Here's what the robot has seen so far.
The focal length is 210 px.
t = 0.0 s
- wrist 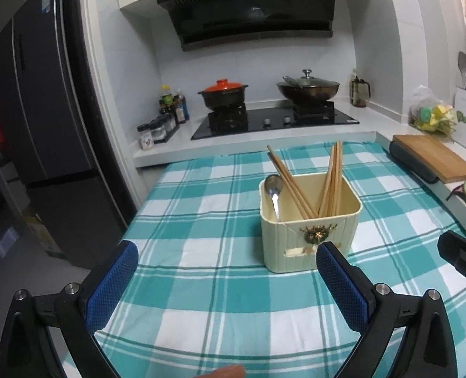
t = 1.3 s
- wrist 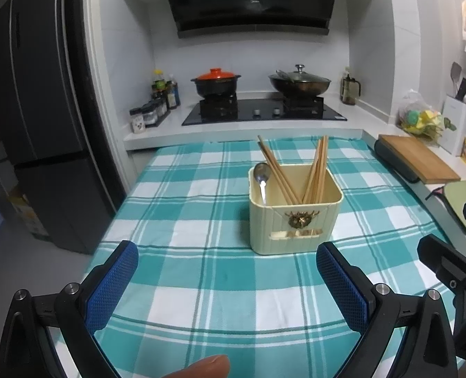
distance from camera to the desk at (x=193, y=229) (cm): 46
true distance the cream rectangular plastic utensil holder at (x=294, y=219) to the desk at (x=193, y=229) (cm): 23
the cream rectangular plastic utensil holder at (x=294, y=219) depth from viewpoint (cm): 33
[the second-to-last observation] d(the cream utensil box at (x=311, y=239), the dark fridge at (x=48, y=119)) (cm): 113
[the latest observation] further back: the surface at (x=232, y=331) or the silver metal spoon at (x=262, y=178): silver metal spoon at (x=262, y=178)
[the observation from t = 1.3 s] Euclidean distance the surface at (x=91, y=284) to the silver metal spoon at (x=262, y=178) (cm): 38
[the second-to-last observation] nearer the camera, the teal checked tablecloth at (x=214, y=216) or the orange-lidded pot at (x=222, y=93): teal checked tablecloth
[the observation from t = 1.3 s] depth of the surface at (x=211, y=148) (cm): 78
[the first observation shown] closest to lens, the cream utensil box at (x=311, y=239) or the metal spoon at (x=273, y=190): cream utensil box
